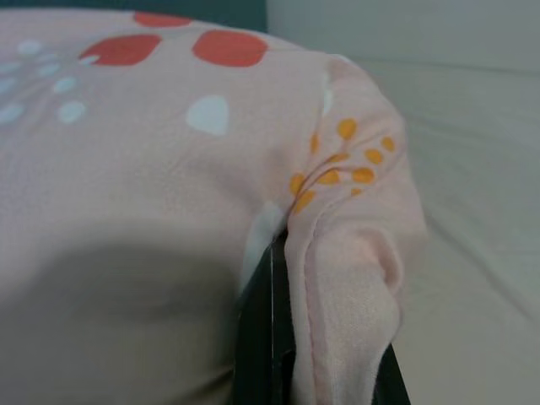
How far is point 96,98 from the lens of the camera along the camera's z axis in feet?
0.308

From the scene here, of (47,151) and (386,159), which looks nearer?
(47,151)

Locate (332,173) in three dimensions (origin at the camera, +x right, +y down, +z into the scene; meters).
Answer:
(0.019, -0.008, 0.105)

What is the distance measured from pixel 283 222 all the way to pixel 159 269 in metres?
0.036

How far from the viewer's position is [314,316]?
2.52 inches

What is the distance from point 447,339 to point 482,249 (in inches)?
4.17

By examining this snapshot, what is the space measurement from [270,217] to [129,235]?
3.7 cm

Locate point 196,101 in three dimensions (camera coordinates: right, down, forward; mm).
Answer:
(-20, -26, 93)

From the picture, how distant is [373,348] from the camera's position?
60 mm

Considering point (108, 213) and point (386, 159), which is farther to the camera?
point (386, 159)

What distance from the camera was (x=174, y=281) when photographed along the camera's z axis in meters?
0.081

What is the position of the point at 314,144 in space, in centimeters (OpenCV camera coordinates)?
(1.4, -1.7, 10.8)

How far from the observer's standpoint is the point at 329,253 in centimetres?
7.2

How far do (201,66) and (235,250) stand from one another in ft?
0.181

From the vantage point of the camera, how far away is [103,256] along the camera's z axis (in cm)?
7.6

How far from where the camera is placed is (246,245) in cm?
9.0

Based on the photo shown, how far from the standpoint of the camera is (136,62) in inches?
4.00

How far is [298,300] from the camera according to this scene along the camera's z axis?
0.222 feet

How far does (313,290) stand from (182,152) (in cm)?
4.6

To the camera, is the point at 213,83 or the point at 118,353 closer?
the point at 118,353
